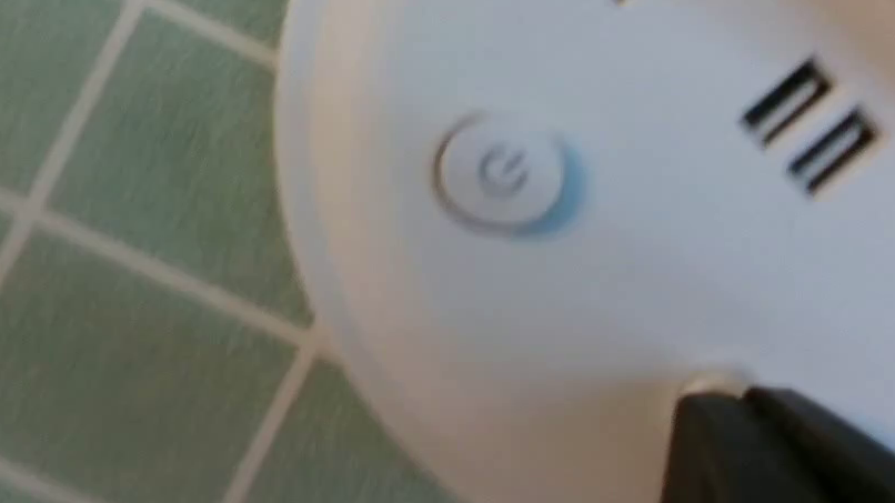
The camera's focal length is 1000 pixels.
<question>Does the width of the power-symbol button exceed 40 millimetres?</question>
<answer>no</answer>
<question>what is distance of the power-symbol button to the camera</question>
<answer>124 millimetres</answer>
